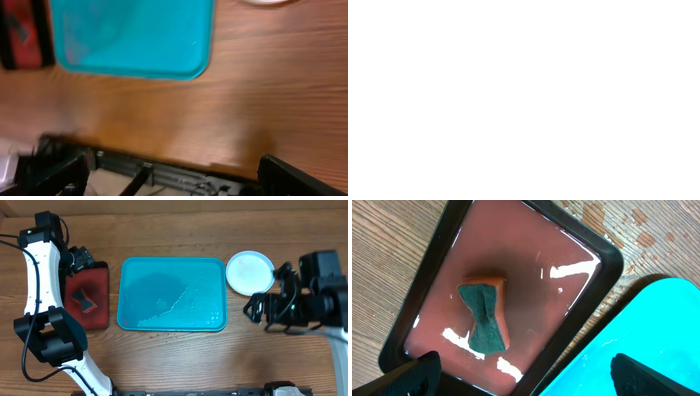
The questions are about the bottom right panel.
Quick one: lateral offset from the jaws to the green-and-orange sponge @ (482,322)?
Left by 4.1 centimeters.
remaining gripper advance to the green-and-orange sponge @ (482,322)?
6.9 centimeters.
